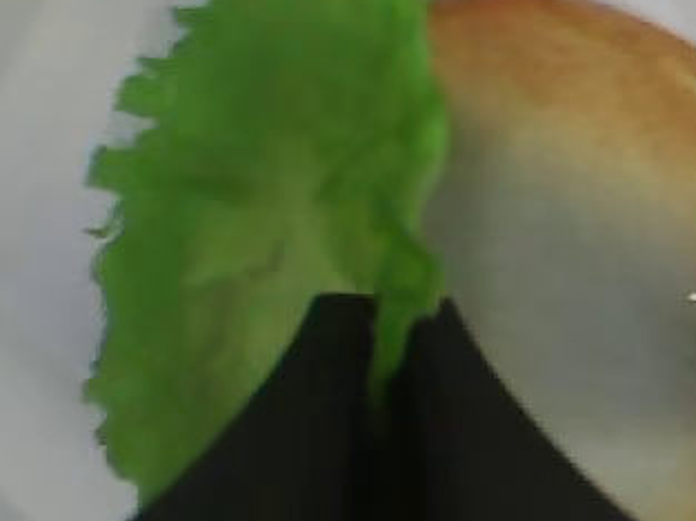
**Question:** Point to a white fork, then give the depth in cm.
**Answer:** The camera can't see the white fork from here.

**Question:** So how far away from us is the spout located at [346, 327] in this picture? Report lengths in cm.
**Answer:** No spout in view, so I can't say.

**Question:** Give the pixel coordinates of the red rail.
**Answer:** I don't see a red rail.

